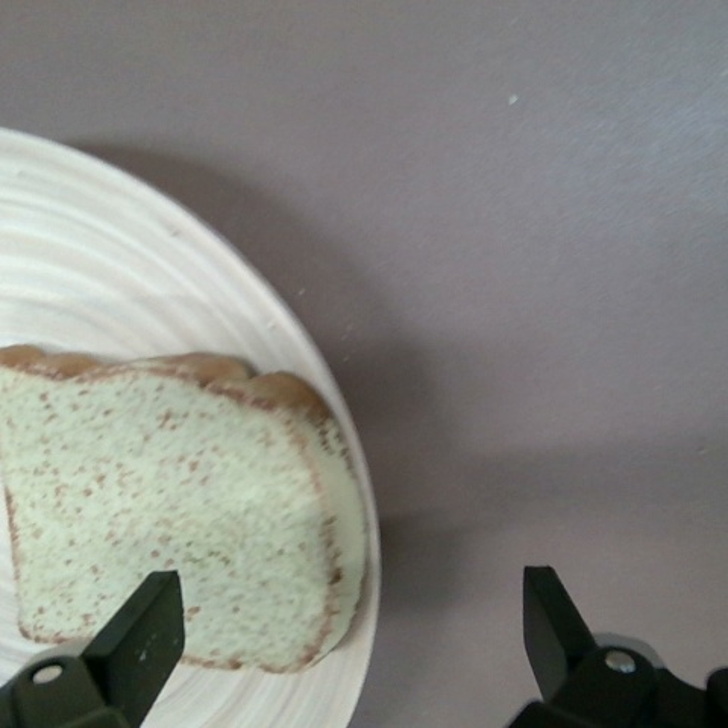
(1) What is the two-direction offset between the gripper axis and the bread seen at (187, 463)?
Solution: left 5.7 cm; up 2.4 cm
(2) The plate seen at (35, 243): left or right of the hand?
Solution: left
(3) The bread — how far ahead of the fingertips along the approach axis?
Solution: 3.5 cm
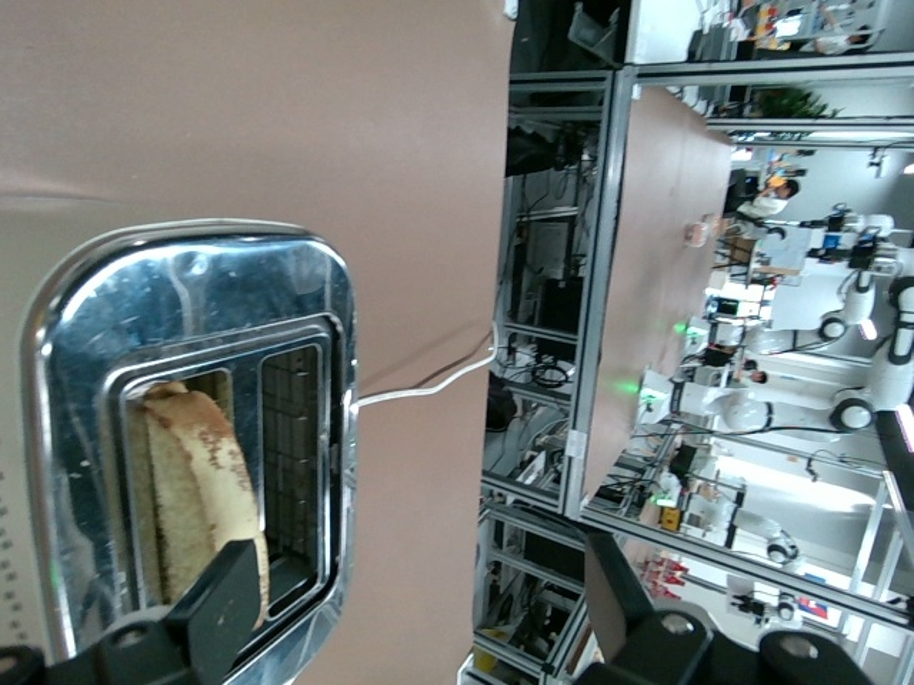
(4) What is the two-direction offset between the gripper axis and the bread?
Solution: left 7.9 cm; up 1.0 cm
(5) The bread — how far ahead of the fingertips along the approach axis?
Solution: 2.9 cm
